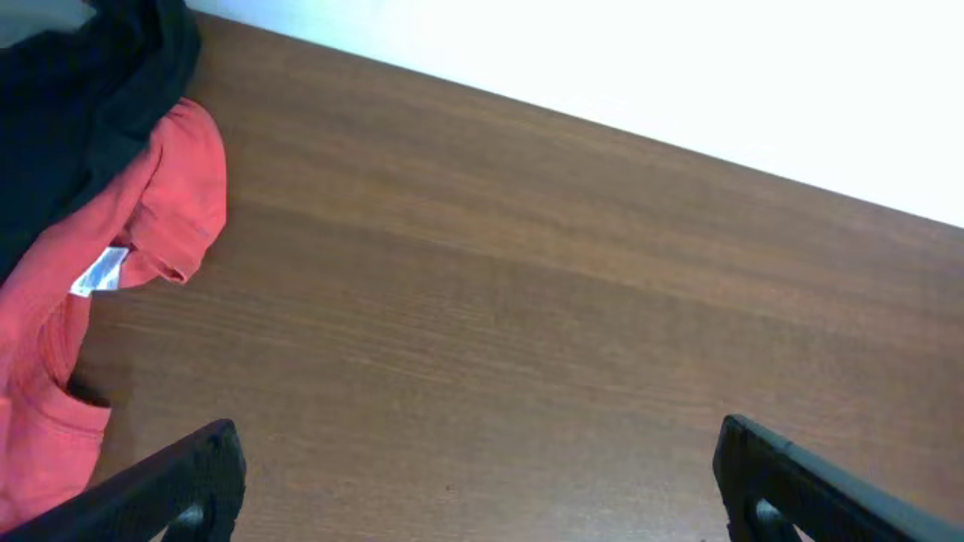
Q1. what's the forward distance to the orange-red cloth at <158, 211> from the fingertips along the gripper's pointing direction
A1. 22.7 centimeters

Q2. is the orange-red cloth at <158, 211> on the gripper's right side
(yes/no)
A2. No

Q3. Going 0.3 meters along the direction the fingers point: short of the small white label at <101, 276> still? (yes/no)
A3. No

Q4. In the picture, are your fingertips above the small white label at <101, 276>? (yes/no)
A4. No

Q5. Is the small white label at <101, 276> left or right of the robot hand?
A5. Left

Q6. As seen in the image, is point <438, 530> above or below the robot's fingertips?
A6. Below

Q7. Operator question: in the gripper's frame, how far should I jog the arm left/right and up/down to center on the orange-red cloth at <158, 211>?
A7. Left: 21.0 centimeters / down: 3.1 centimeters

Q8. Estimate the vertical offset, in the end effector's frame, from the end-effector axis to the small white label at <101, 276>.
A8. Down: 6.9 centimeters

